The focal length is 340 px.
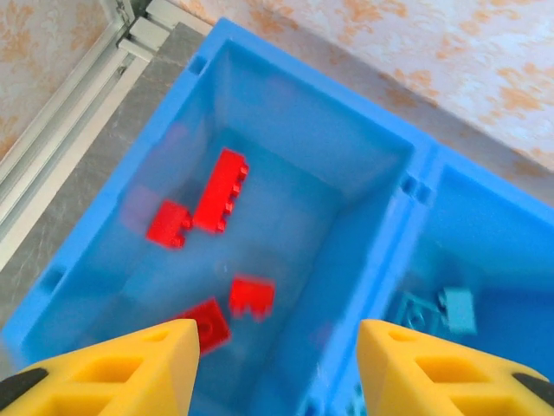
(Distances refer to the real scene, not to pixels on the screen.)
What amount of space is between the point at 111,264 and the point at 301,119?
0.157m

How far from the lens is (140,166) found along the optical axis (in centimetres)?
18.0

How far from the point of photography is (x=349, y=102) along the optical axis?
0.204 metres

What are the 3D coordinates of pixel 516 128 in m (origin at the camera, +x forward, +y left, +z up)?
(0.288, -0.208, 0.068)

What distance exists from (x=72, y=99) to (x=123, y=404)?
348mm

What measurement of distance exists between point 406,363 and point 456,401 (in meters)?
0.011

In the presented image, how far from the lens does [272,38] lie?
0.325 metres

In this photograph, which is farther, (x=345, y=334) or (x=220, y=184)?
(x=220, y=184)

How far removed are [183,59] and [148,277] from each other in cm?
20.1

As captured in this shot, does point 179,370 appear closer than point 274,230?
Yes

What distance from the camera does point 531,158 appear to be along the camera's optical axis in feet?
1.012

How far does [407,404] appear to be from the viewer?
0.062m

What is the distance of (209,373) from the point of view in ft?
0.863

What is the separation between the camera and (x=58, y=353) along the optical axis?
204mm

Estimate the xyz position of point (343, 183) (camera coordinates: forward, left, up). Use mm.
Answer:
(290, -60, 22)

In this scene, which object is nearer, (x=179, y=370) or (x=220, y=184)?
(x=179, y=370)

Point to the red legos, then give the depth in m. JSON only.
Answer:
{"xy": [221, 191], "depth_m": 0.260}

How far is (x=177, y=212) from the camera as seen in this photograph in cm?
25.1
